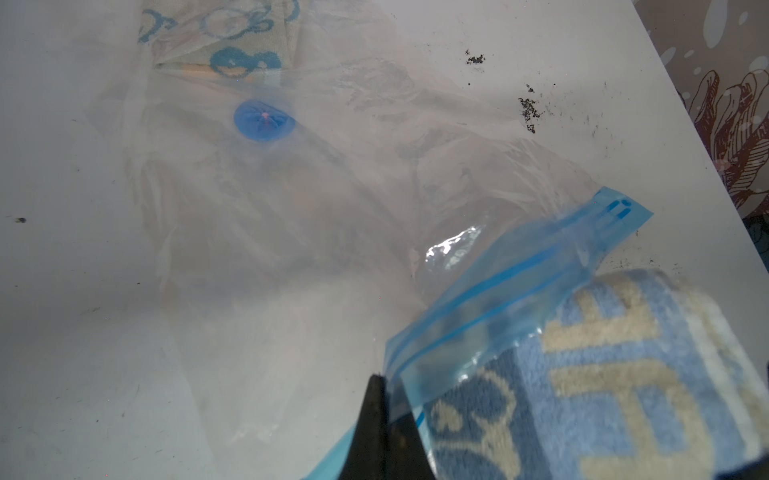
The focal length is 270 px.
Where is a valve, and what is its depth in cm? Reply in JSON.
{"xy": [264, 120], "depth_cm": 26.5}
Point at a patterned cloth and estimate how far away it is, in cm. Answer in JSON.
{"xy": [224, 45], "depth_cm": 27.6}
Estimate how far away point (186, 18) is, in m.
0.275
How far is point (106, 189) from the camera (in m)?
0.223
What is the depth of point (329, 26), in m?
0.309
